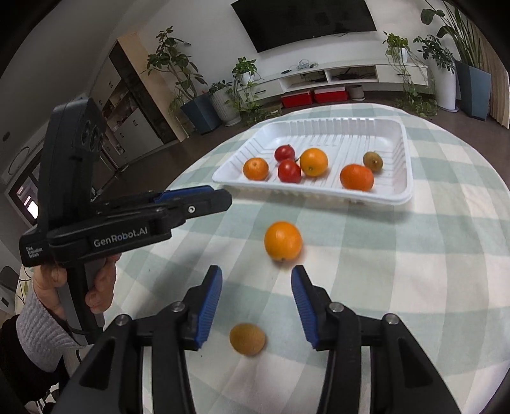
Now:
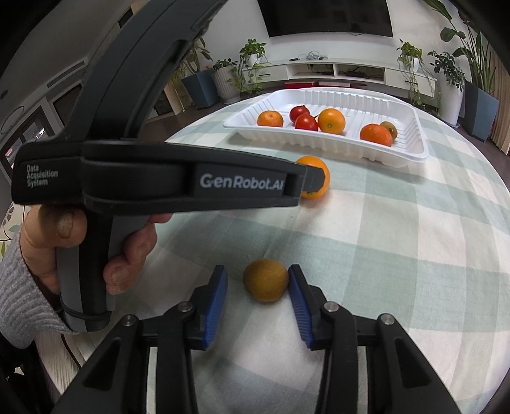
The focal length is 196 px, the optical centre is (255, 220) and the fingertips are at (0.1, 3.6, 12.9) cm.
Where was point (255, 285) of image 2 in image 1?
[240, 343]
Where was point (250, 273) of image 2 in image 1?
[234, 334]
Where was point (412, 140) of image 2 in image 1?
[398, 168]
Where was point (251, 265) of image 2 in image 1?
[235, 328]
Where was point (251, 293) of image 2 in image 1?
[237, 349]
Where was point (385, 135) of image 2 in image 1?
[364, 177]
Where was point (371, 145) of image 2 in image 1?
[349, 194]
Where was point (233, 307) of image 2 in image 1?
[225, 355]
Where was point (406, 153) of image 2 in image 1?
[389, 193]
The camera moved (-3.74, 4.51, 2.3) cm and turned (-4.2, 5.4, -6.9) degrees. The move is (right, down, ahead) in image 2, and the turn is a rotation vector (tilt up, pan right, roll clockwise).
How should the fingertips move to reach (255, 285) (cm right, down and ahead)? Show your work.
Match in image 1: (240, 343)
Lens distortion: too large to triangulate
Estimated depth ~ 10.7 cm
Right of the camera ~ 0.0 cm
Down from the camera ~ 3.7 cm
From the fingertips = (right, down, depth) - fingertips = (0.0, 3.7, 10.7) - (0.1, 3.6, 12.9) = (-0.1, 0.1, -2.2) cm
Would the fingertips close on that exact spot? yes
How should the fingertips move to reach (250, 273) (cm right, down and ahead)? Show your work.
Match in image 1: (234, 334)
Lens distortion: too large to triangulate
Estimated depth ~ 11.2 cm
Right of the camera = (x - centre x) * depth / focal length = (250 - 255) * 11.2 / 196 = -0.3 cm
Down from the camera = (y - centre y) * depth / focal length = (273 - 220) * 11.2 / 196 = 3.0 cm
From the fingertips = (right, down, depth) - fingertips = (-0.3, 3.0, 11.2) - (0.1, 3.6, 12.9) = (-0.4, -0.6, -1.7) cm
Would the fingertips close on that exact spot? yes
